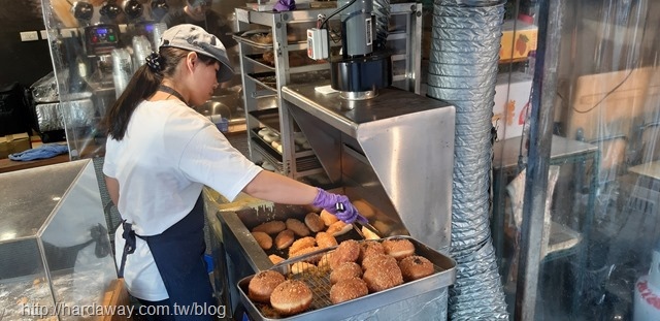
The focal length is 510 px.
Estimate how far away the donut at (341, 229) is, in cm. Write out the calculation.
Edges: (326, 232), (352, 226)
True span ≈ 10.9 cm
Apparent span = √((352 - 326)² + (232 - 226)²) = 27 px
Depth = focal length × true span / apparent span = 510 × 10.9 / 27 = 205.9 cm
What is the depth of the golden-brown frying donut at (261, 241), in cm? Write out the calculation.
Edges: (256, 231), (269, 249)
True span ≈ 8.6 cm
Apparent span = √((269 - 256)² + (249 - 231)²) = 22 px
Depth = focal length × true span / apparent span = 510 × 8.6 / 22 = 199.4 cm
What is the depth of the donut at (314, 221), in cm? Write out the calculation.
Edges: (308, 213), (320, 231)
True span ≈ 9.1 cm
Apparent span = √((320 - 308)² + (231 - 213)²) = 22 px
Depth = focal length × true span / apparent span = 510 × 9.1 / 22 = 211.0 cm
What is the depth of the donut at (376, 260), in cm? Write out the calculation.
Edges: (361, 266), (394, 258)
True span ≈ 10.3 cm
Apparent span = √((394 - 361)² + (266 - 258)²) = 34 px
Depth = focal length × true span / apparent span = 510 × 10.3 / 34 = 154.5 cm
